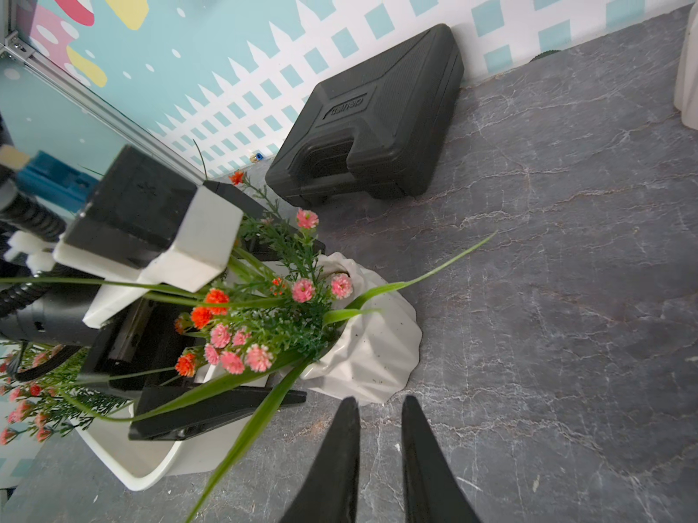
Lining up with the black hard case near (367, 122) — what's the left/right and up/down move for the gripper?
Left 1.8 centimetres / up 6.6 centimetres
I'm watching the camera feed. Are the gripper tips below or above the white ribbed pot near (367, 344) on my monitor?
Below
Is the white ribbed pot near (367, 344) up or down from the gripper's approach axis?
Down
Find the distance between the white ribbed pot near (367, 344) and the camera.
Approximately 17.7 centimetres
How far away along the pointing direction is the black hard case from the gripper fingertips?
Approximately 27.5 centimetres
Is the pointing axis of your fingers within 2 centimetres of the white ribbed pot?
No
